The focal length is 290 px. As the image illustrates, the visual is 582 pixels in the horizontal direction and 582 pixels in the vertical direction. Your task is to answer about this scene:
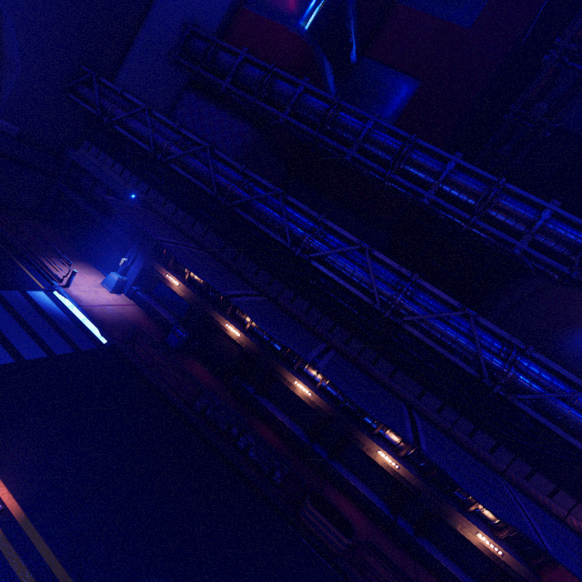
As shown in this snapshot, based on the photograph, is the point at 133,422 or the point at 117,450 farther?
the point at 133,422

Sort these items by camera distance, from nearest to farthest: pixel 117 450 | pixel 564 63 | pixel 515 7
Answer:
pixel 117 450 → pixel 564 63 → pixel 515 7

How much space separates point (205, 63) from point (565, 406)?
88.8 ft

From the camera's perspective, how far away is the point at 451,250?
109 ft

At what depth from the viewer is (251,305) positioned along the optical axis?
12445 mm

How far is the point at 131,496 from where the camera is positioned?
8.88 metres

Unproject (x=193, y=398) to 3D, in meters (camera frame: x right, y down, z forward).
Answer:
(-4.71, 5.20, 14.03)

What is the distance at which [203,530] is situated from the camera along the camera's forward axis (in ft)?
30.3

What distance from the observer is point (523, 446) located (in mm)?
15750

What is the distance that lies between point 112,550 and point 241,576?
12.6 feet

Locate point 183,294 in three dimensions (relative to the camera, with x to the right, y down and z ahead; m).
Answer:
(-6.53, 0.19, 17.64)

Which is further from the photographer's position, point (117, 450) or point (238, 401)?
point (238, 401)

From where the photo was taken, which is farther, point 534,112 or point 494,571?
point 534,112

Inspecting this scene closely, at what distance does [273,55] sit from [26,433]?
25027 mm

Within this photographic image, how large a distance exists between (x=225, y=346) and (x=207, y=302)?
2797 mm

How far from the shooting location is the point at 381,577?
450 inches

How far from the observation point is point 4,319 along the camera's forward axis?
11.8 m

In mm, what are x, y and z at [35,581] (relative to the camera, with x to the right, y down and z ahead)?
(-5532, 6279, 6289)

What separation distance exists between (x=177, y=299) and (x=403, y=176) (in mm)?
21047

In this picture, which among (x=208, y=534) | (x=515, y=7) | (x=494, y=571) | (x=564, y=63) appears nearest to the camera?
(x=208, y=534)

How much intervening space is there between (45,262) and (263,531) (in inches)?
700

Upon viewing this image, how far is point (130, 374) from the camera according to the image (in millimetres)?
13281

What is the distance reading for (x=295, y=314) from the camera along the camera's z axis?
50.6ft
